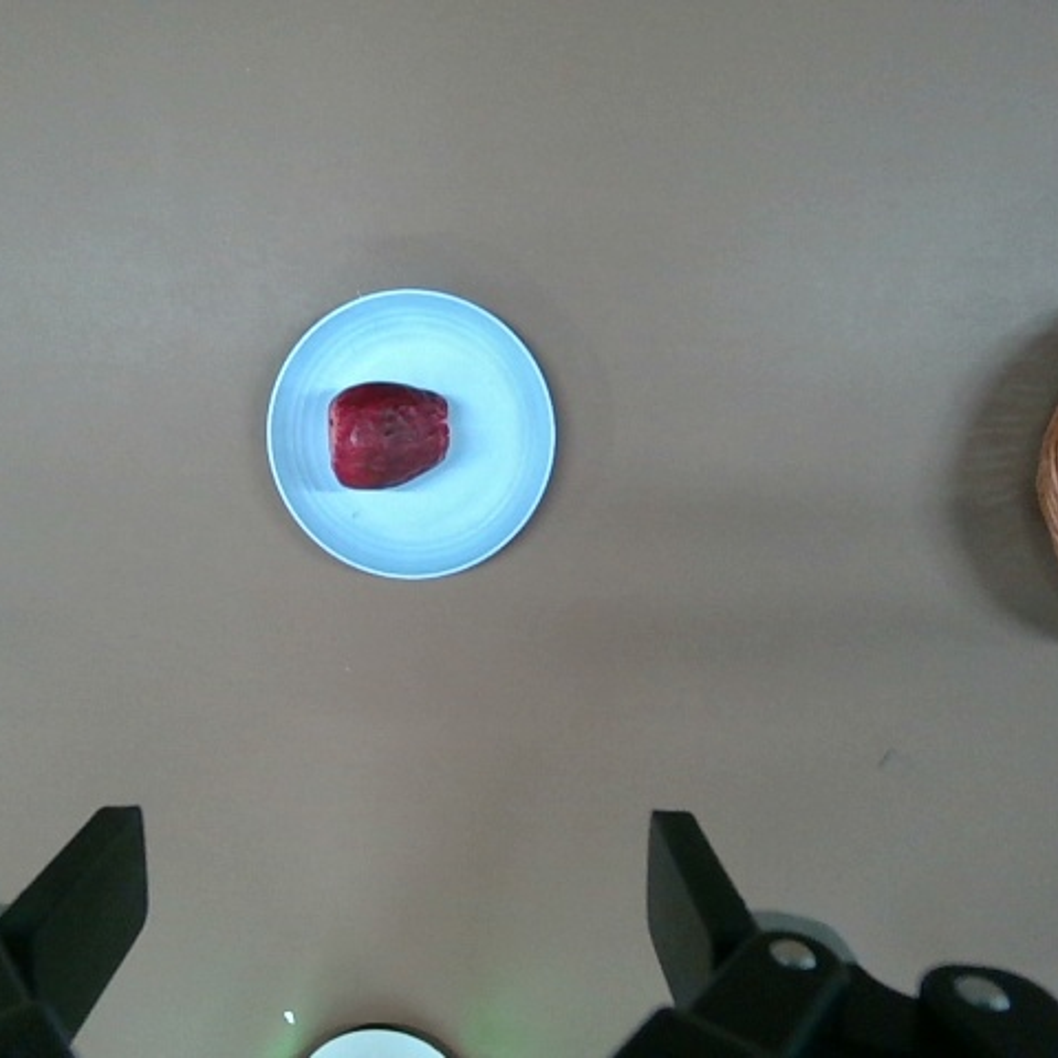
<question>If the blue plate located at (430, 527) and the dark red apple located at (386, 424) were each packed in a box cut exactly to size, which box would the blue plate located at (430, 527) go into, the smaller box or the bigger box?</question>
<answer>The bigger box.</answer>
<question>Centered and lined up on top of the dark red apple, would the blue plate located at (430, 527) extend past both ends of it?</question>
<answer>Yes.</answer>
